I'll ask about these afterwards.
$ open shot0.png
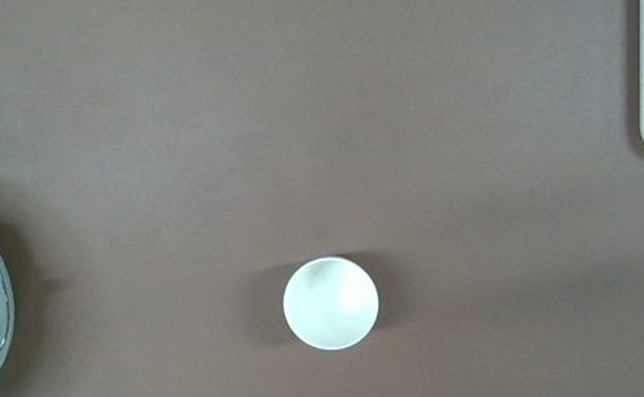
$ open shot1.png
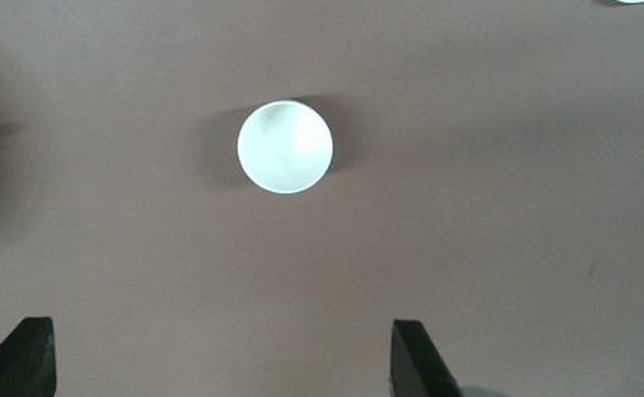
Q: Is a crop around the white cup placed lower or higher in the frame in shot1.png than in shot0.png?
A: higher
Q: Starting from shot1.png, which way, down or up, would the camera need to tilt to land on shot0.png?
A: up
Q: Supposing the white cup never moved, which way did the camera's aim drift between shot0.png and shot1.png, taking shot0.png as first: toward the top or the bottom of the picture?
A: the bottom
